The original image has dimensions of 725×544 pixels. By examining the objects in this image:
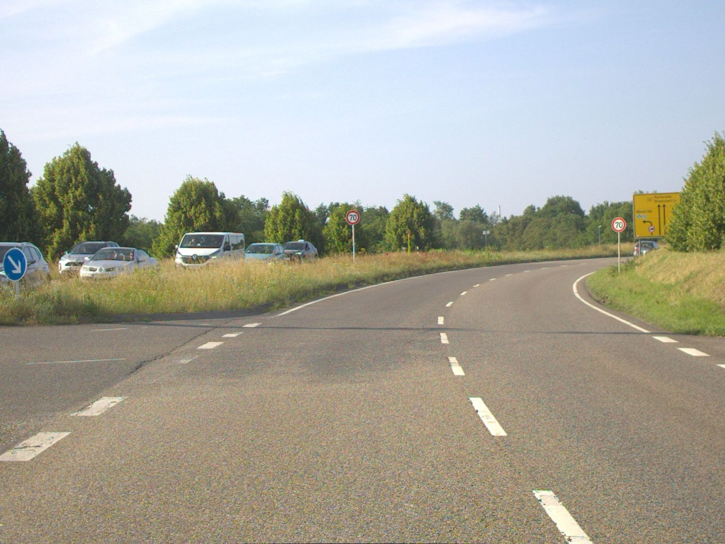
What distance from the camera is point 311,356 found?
68.8 ft

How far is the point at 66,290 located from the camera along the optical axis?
29240 millimetres

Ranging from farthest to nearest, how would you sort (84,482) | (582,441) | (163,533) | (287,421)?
1. (287,421)
2. (582,441)
3. (84,482)
4. (163,533)

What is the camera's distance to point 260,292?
3588 cm

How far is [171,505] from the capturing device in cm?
905

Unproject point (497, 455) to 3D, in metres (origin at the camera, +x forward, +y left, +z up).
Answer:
(11.29, -0.98, -1.32)

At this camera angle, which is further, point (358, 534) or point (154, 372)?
point (154, 372)

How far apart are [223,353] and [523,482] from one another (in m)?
11.7

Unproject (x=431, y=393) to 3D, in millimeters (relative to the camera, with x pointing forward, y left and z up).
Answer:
(15914, -709, -1237)

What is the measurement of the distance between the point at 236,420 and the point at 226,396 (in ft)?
6.37

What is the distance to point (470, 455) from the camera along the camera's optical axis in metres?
11.3

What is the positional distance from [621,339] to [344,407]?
39.6 feet

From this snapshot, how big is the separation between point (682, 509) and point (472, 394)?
695 centimetres

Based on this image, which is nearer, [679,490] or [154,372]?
[679,490]

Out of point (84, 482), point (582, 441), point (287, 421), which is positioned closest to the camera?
point (84, 482)

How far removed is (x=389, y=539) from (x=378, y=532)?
0.15 m

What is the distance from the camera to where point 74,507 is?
8964 mm

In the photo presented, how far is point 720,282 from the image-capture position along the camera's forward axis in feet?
129

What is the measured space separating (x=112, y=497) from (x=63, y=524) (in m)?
0.81

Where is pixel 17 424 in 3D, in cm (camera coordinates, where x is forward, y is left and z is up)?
(1294, 288, -127)

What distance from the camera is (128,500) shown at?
30.4 feet

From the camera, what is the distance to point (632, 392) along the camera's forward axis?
54.0 ft

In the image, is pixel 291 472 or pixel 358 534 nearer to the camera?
pixel 358 534
